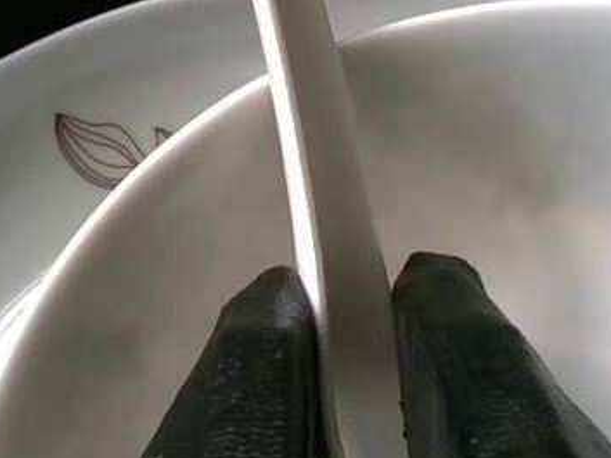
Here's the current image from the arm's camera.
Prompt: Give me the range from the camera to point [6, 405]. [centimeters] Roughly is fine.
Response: Roughly 9 centimeters.

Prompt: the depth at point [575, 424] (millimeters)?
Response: Roughly 63 millimeters from the viewpoint.

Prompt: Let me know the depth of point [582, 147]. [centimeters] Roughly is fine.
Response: That's 12 centimeters.

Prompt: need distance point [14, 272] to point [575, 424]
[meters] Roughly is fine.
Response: Around 0.12 meters, point to point.

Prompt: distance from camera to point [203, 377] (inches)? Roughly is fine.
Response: The depth is 3 inches.

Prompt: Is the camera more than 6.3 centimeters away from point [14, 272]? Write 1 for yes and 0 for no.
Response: 1

